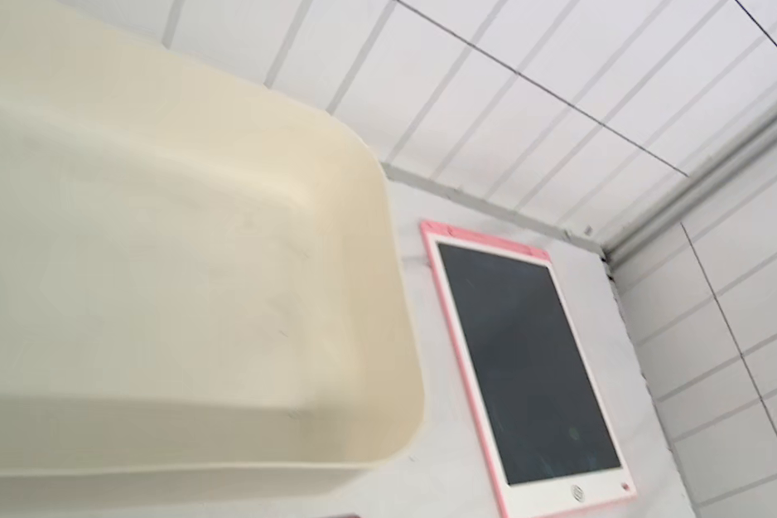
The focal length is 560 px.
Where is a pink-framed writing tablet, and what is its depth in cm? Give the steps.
Position in the image: (549, 443)
Opposite edges: (489, 236), (571, 511)
Span in pixels = sqrt((571 - 489)**2 + (511 - 236)**2) = 287 px
Physical span ~ 27.6 cm
Distance = focal length * physical span / span in pixels = 560 * 27.6 / 287 = 53.9 cm
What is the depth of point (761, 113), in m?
0.665
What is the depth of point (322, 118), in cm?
40.3
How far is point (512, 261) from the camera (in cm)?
61.5
